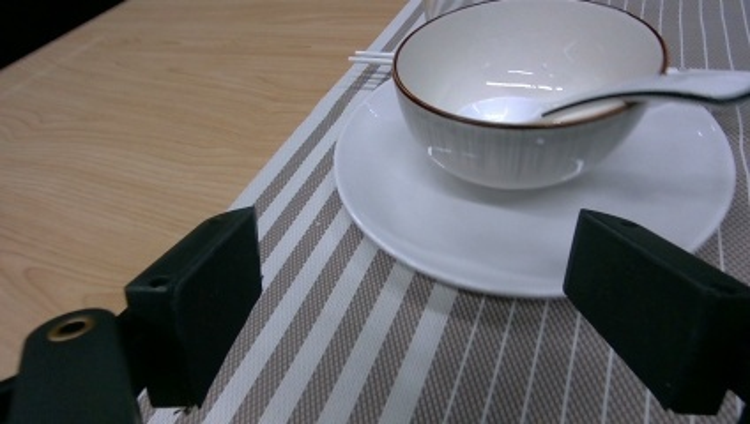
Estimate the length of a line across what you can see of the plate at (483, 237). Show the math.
Real size: about 18.1 cm
Edges: (336, 180), (726, 210)
Apparent size = sqrt((726 - 336)^2 + (210 - 180)^2) = 391 px
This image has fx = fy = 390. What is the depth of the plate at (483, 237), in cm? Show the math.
Depth = focal length * real size / apparent size = 390 * 18.1 / 391 = 18.1 cm
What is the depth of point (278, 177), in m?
0.255
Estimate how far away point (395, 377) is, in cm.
15.9
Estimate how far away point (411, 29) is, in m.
0.366
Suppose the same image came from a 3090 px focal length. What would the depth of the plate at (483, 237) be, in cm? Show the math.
Depth = focal length * real size / apparent size = 3090 * 18.1 / 391 = 143.0 cm
